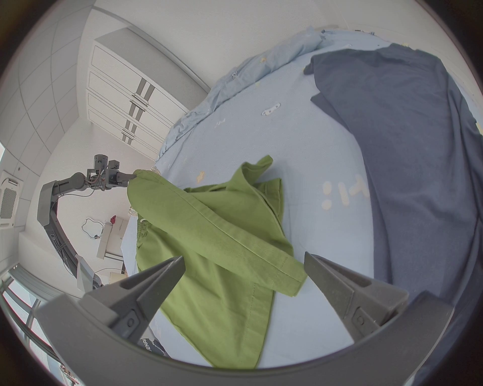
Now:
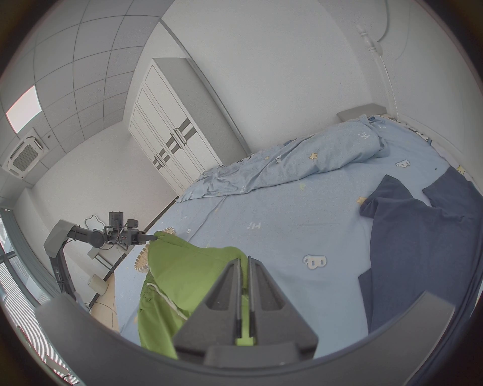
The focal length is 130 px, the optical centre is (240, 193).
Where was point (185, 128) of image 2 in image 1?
[143, 89]
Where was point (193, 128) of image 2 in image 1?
[151, 85]
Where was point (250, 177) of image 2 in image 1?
[213, 98]
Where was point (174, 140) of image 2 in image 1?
[136, 106]
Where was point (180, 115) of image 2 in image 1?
[135, 78]
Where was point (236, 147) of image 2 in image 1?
[199, 93]
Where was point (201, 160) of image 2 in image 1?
[168, 115]
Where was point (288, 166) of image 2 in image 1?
[243, 75]
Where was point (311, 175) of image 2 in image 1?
[265, 75]
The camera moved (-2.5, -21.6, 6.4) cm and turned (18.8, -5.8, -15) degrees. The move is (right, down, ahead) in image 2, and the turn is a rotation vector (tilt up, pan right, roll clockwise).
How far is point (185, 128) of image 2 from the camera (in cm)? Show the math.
In image 1: (143, 89)
Lens distortion: too large to triangulate
Estimated depth ≈ 128.6 cm
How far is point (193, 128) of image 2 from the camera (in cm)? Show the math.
In image 1: (151, 85)
Lens distortion: too large to triangulate
Estimated depth ≈ 125.3 cm
